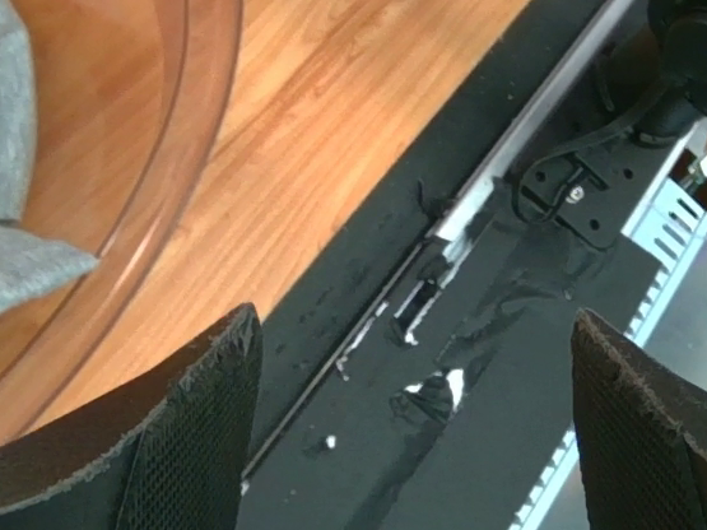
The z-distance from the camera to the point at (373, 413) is 39.9 centimetres.
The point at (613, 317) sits 44.2 centimetres from the camera.
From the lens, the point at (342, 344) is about 40.6 centimetres away.
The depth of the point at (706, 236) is 47.2 centimetres.
